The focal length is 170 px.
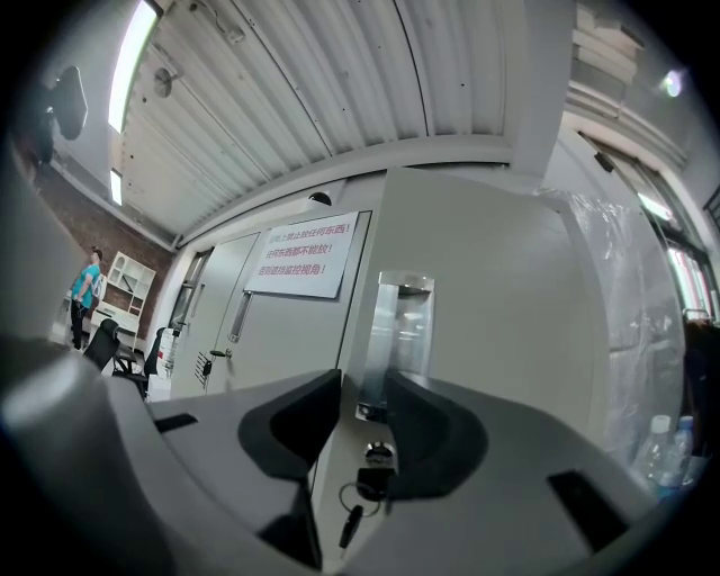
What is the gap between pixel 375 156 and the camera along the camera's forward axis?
94.2 cm

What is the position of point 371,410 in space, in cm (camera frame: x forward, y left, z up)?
(10.1, -0.6, -8.3)

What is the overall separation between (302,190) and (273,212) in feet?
1.196

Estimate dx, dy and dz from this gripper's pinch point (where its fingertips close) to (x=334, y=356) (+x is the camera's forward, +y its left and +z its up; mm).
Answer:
(84, 26, -27)

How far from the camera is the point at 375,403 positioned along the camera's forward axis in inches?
4.02

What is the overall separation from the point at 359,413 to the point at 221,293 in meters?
0.424

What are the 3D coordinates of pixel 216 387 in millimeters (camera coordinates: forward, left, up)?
(237, 280, -191)

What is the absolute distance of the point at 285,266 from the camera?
0.922 ft

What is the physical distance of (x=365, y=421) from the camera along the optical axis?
102 millimetres

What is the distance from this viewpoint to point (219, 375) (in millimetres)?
245

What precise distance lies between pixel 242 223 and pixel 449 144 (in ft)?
6.814

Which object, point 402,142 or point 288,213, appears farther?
point 288,213

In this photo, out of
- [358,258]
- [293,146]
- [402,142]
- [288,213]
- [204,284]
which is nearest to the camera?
[358,258]

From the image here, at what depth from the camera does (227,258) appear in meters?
0.396

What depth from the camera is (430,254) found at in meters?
0.129

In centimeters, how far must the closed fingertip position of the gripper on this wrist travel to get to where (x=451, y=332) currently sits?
7.5

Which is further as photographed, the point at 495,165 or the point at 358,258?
the point at 495,165

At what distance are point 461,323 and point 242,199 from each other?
7.409 feet

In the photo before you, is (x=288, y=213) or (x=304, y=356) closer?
(x=304, y=356)

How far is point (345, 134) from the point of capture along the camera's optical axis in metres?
0.969

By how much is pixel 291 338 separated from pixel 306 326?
2.8cm

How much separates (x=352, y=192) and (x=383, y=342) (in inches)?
45.97

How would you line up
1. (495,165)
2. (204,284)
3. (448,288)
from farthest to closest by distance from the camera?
(495,165), (204,284), (448,288)

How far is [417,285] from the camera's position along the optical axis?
0.403 ft

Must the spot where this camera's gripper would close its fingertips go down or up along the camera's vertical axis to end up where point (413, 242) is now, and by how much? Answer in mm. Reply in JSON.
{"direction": "up", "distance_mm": 90}

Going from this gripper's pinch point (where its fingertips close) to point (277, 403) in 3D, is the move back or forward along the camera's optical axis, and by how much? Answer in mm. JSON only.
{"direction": "back", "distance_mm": 50}

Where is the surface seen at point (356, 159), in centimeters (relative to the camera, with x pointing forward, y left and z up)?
(100.2, 4.8, 88.5)
